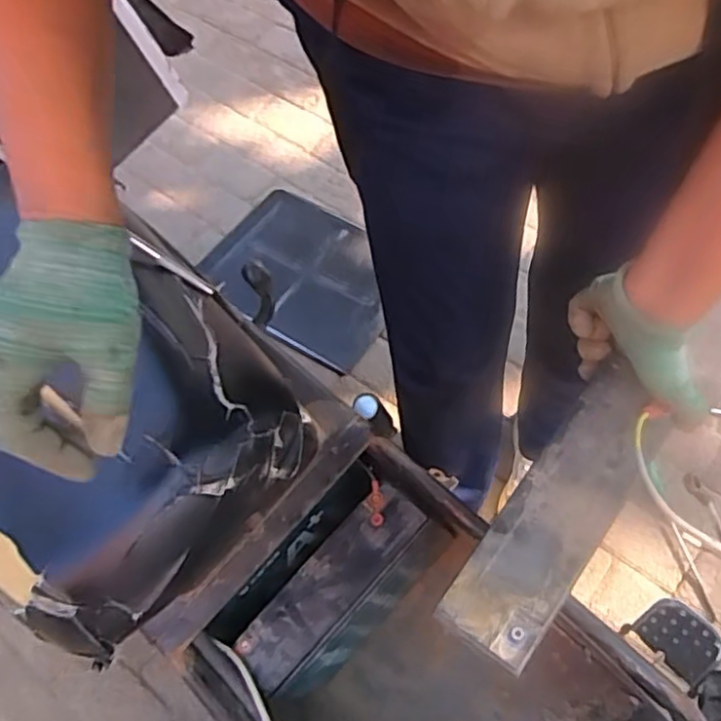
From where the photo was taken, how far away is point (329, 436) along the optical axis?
73.8 centimetres

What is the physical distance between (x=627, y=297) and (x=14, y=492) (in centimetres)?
46.4

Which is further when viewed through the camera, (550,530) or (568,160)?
(568,160)

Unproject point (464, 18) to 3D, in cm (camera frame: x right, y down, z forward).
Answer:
(5.3, -16.8, 33.5)

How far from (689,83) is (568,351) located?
1.240 feet

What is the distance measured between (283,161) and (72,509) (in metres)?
1.318

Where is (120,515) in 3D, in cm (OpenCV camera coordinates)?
(-16.2, 10.7, 46.6)

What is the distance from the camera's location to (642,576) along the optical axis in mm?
994

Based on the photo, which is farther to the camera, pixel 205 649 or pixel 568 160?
pixel 205 649

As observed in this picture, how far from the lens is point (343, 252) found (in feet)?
4.700

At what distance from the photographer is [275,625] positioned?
0.715 metres

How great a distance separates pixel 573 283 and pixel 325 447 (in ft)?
1.057

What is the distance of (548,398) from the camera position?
87.9 cm

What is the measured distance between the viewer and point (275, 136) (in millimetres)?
1688

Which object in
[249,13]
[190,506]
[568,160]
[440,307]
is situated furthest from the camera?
[249,13]

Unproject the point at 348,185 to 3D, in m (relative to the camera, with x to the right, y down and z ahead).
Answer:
(-0.020, -0.396, 1.550)

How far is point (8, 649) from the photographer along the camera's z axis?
106.6cm

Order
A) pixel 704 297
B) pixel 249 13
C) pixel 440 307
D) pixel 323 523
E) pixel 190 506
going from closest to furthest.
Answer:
1. pixel 704 297
2. pixel 190 506
3. pixel 440 307
4. pixel 323 523
5. pixel 249 13

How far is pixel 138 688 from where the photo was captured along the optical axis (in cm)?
102.8

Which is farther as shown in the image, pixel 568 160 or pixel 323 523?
pixel 323 523

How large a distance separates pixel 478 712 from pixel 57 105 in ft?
2.462

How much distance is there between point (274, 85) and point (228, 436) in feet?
5.554

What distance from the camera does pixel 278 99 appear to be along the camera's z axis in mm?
1741
